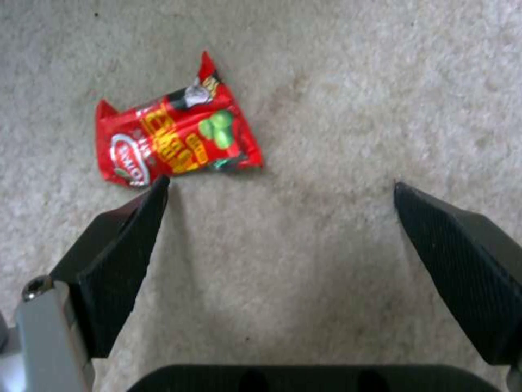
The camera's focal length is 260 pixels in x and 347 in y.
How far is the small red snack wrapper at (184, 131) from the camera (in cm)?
12.7
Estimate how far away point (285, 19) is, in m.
0.147
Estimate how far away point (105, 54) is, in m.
0.153
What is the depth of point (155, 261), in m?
0.135
